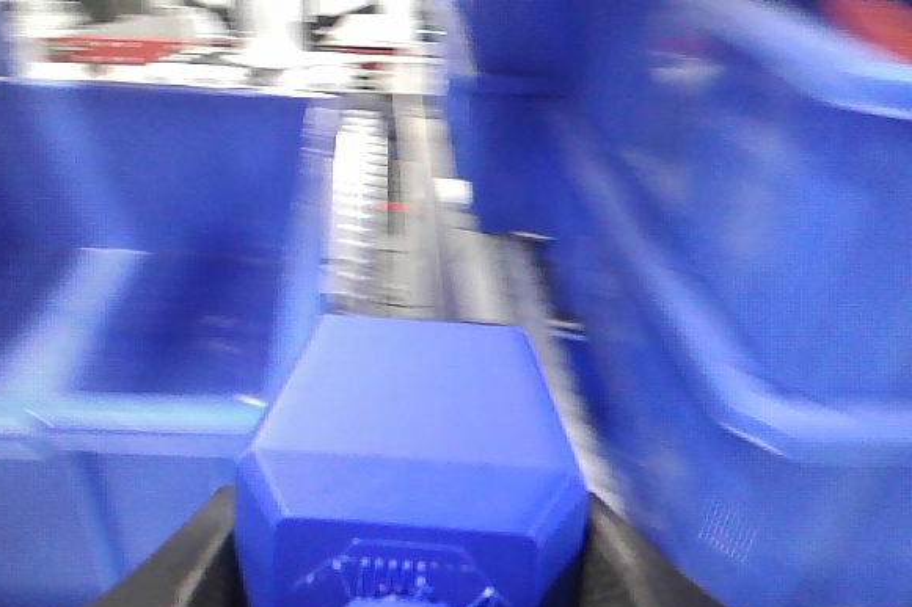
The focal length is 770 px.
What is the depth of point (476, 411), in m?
0.114
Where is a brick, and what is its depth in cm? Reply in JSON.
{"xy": [401, 408], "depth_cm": 11.5}
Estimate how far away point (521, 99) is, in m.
0.761
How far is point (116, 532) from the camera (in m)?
0.391
